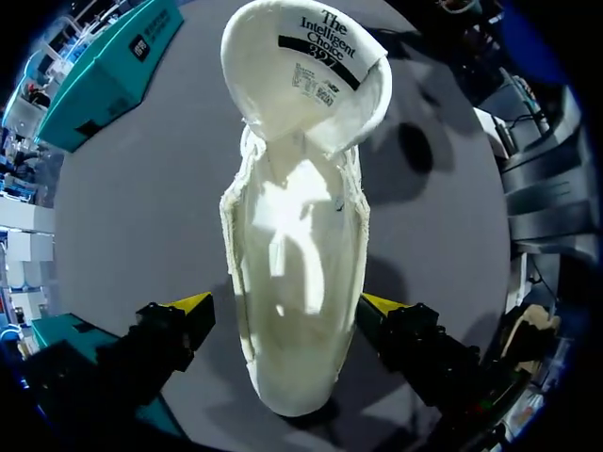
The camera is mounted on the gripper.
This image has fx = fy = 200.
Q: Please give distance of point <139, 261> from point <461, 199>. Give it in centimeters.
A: 43.0 cm.
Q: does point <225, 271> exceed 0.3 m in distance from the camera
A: No.
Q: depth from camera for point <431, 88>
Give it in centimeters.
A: 21.2 cm.
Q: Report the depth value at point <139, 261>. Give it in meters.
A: 0.198 m.
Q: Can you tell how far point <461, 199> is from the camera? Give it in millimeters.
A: 196 mm.
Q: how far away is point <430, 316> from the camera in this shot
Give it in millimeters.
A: 61 mm.
